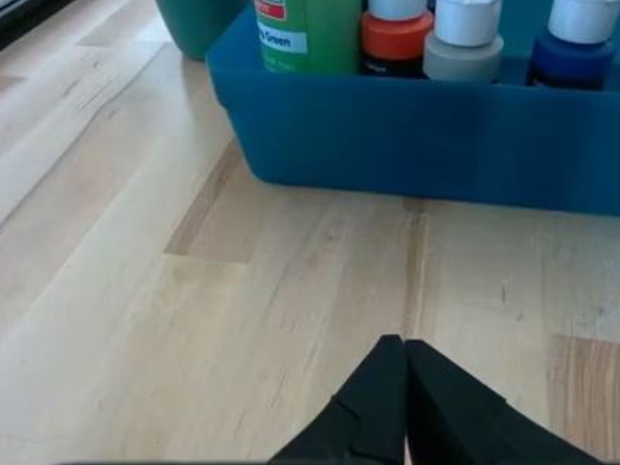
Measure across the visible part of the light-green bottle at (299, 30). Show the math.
True size ≈ 4.4 cm
Edges: (260, 30), (358, 30)
Size in the image = 358 - 260 = 98 px
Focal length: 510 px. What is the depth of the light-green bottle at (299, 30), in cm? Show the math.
Distance from the camera = focal length * true size / size in the image = 510 * 4.4 / 98 = 22.9 cm
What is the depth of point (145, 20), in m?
0.432
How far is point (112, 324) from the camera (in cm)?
21.5
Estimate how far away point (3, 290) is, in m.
0.229
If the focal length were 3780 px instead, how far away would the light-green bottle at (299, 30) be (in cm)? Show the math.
Distance from the camera = focal length * true size / size in the image = 3780 * 4.4 / 98 = 169.7 cm
